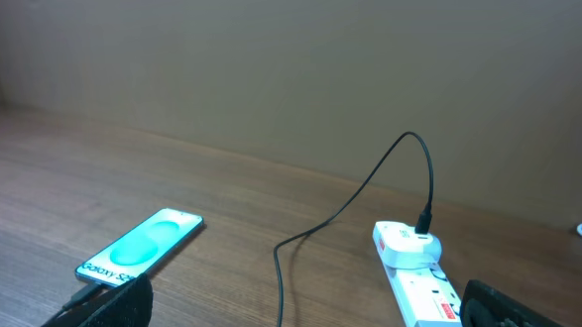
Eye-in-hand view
**teleop check: sideways distance from claw to the phone near <130, 257> (inches)?**
left by 7.8 inches

**If the hand keeps moving straight where it points, how far until the fingertips are level with the phone near <130, 257> (inches)?**
8.4 inches

